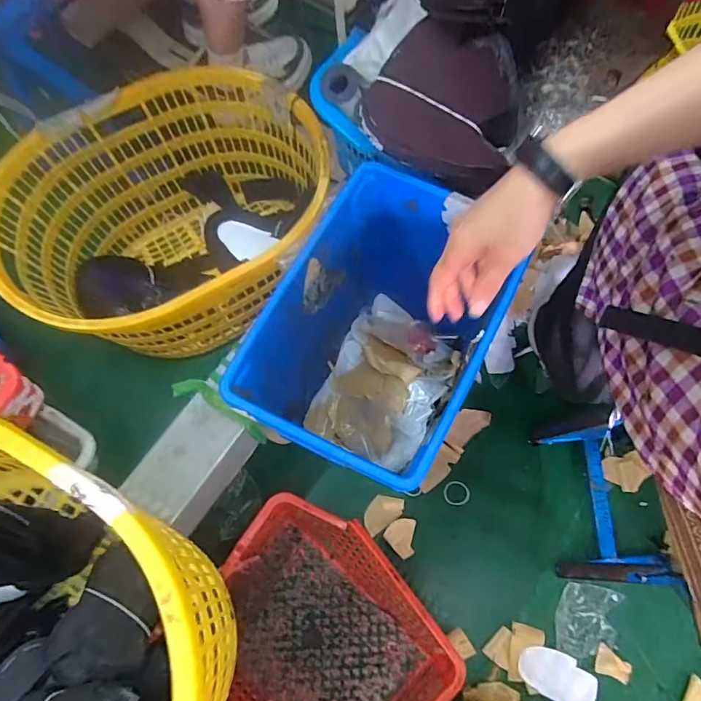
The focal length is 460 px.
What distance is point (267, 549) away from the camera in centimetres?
90.1

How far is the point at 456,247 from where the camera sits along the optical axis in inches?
13.89

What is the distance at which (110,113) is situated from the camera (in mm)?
995

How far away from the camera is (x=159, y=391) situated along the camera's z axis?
106.9cm

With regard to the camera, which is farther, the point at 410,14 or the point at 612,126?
the point at 410,14

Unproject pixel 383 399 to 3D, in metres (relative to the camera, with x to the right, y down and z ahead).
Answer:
(0.066, 0.096, 0.854)

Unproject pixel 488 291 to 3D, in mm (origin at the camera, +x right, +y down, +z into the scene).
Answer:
(111, -44, 363)

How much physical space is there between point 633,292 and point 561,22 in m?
0.404

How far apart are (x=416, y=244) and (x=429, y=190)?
12.7 centimetres

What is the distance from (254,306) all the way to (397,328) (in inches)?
11.48

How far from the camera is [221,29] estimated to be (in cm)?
105.2

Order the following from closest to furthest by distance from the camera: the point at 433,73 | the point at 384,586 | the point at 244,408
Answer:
the point at 244,408 < the point at 433,73 < the point at 384,586

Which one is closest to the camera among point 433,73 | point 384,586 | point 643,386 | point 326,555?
point 643,386

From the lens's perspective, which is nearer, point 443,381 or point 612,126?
point 612,126

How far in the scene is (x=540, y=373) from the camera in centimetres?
99.3

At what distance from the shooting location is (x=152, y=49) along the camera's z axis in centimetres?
140.4

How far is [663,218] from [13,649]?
0.905 metres

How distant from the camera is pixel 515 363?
100.1 cm

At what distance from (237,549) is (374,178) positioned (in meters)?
0.636

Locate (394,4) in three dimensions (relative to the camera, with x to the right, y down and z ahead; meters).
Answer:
(0.072, -0.513, 0.745)

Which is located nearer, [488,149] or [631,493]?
[488,149]

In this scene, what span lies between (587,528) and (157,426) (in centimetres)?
92.9

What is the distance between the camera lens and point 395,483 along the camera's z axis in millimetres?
506
